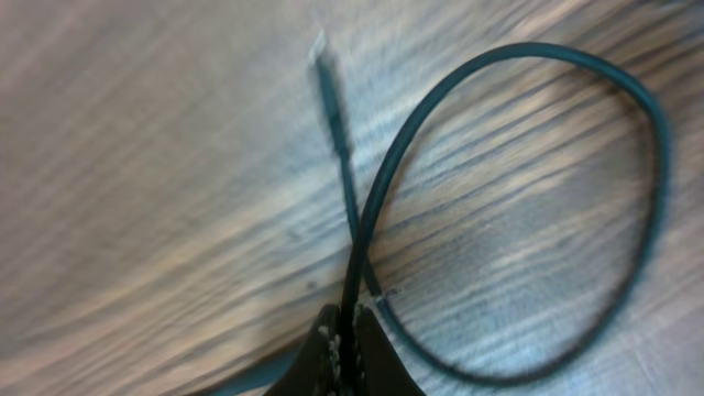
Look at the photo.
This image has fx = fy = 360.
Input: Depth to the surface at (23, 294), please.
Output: 147 mm
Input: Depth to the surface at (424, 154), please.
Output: 130 mm
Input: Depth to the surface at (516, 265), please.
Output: 126 mm
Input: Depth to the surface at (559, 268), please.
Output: 125 mm
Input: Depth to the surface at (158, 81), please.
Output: 142 mm
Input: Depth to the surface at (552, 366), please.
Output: 125 mm
